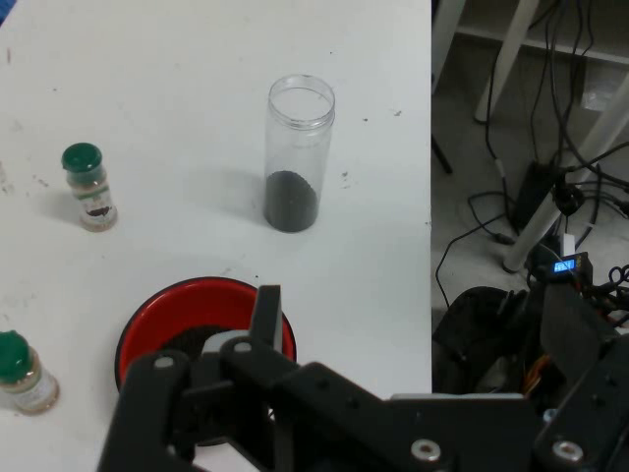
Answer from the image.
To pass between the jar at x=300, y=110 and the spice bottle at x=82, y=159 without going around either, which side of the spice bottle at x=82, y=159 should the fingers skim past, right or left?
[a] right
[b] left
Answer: a
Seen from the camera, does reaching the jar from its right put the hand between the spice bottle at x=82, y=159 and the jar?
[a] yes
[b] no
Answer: b
